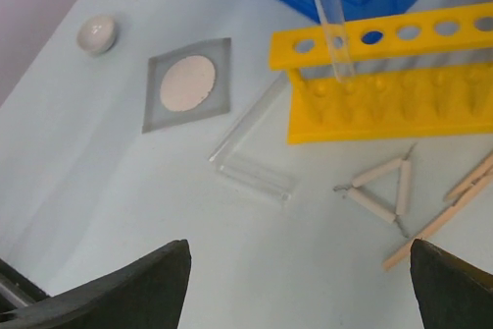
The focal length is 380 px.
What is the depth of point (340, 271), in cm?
37.4
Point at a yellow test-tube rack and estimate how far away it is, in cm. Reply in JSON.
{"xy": [468, 98], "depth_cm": 38.1}
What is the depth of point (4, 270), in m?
0.495
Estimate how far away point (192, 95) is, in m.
0.501
